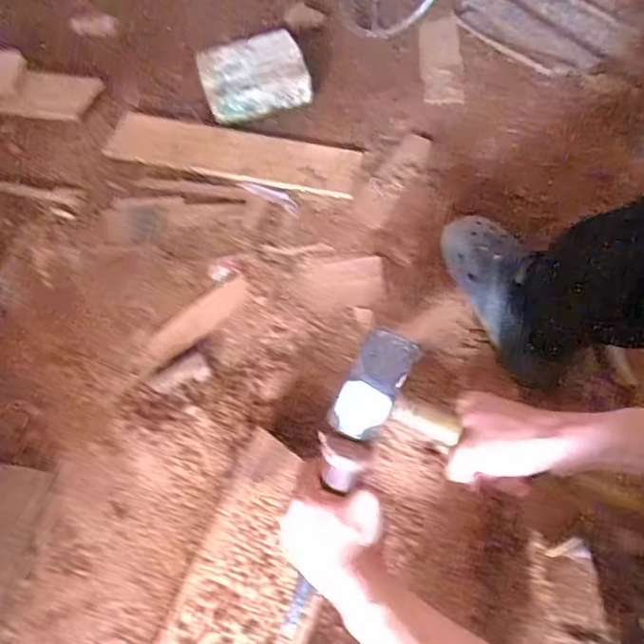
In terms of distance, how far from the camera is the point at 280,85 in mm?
915

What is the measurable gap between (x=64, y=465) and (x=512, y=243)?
0.623 metres

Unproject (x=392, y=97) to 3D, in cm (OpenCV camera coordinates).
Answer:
(12.5, -39.8, 95.7)

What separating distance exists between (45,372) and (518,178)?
0.759 m

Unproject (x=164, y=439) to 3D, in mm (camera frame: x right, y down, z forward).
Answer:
(-184, 137, 632)

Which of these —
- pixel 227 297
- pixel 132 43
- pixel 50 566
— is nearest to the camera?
pixel 50 566

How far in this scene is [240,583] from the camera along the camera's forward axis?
20.21 inches

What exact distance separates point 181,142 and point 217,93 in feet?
0.321

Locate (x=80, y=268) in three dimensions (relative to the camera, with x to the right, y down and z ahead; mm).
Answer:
(-351, -78, 785)

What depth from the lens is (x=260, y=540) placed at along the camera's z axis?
531mm

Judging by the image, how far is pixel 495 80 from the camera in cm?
99.5

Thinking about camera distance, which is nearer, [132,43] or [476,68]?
[476,68]

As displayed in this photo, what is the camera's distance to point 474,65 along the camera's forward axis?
40.12 inches

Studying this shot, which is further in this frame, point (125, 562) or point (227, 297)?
point (227, 297)

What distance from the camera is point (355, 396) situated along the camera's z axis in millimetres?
421

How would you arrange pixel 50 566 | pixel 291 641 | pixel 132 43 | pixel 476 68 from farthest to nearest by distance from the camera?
pixel 132 43 → pixel 476 68 → pixel 50 566 → pixel 291 641

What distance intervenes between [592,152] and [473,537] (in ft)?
2.211

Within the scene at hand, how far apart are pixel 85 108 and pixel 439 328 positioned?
0.721m

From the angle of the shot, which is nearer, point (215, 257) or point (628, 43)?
point (215, 257)

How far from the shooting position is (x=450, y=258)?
76.9 centimetres

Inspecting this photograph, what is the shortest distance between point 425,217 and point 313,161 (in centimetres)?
19.9

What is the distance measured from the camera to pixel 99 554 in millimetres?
564

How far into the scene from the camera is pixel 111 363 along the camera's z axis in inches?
27.63
